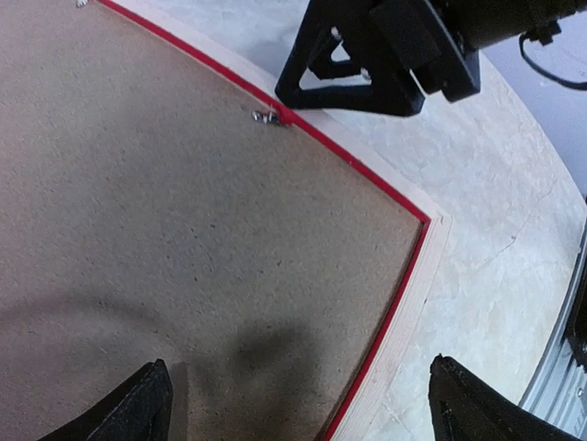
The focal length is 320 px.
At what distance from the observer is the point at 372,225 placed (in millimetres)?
175

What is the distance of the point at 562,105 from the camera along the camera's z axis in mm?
346

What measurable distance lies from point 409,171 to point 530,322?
0.530ft

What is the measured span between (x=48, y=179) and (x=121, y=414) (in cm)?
12.2

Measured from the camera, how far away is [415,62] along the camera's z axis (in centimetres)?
10.0

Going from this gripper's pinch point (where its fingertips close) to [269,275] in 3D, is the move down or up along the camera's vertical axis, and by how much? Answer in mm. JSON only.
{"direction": "up", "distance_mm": 26}

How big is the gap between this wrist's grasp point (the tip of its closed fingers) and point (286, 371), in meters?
0.04

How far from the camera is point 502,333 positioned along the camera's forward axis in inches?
7.50

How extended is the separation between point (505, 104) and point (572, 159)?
0.19 meters

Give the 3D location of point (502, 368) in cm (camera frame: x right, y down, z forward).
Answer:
(14.7, 10.4, 18.0)

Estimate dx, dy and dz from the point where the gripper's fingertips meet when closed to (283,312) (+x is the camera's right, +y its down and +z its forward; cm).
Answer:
(-0.6, -0.9, 4.9)

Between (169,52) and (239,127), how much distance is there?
7.3 cm

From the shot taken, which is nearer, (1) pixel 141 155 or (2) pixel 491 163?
(1) pixel 141 155

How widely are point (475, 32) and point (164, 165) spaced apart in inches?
5.96

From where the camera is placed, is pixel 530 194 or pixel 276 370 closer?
pixel 276 370

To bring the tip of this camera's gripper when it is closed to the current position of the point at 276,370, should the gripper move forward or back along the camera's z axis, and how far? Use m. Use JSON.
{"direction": "forward", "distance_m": 0.038}

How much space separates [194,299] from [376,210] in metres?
0.11

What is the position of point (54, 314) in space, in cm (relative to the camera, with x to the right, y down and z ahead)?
(-10.3, 4.0, 10.9)

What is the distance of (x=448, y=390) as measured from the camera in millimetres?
78

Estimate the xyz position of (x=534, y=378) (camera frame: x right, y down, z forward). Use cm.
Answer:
(19.2, 12.6, 18.8)

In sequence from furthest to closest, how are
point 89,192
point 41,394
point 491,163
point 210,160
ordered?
1. point 491,163
2. point 210,160
3. point 89,192
4. point 41,394

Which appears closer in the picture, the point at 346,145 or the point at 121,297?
the point at 121,297

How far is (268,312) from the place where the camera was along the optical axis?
14.1 centimetres

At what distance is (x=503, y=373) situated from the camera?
0.18 metres

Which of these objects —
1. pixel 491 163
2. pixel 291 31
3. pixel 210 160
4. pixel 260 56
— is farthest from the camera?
pixel 491 163

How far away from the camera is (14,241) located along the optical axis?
11.2 cm

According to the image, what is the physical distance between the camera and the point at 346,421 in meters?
0.13
